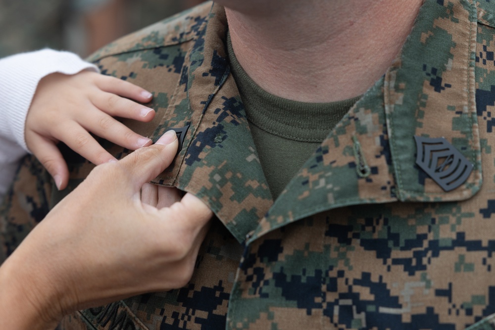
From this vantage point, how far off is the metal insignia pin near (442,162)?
42 centimeters.
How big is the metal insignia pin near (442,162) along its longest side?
3 centimeters.
